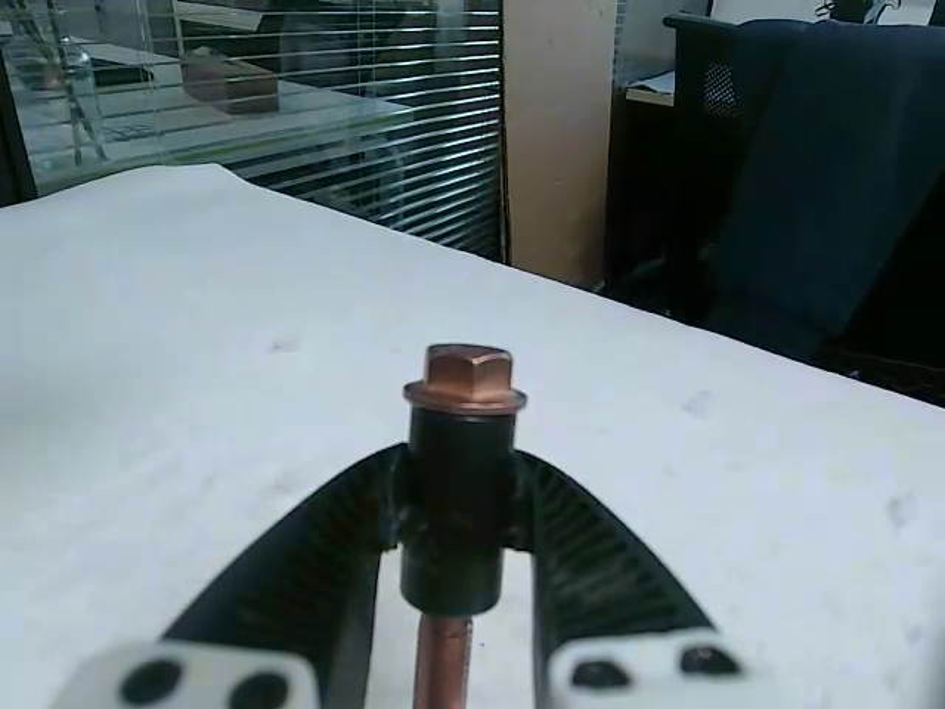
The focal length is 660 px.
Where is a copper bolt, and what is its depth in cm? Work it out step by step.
Position in the image: (445, 638)
Edge pixels: (417, 661), (469, 665)
Apparent size = √((469 − 417)² + (665 − 661)²) = 52 px
True size ≈ 1.0 cm
Depth = focal length × true size ÷ apparent size = 660 × 1.0 ÷ 52 = 12.7 cm
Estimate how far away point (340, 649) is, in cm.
8.2
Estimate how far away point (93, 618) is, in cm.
24.0
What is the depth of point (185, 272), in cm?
48.2
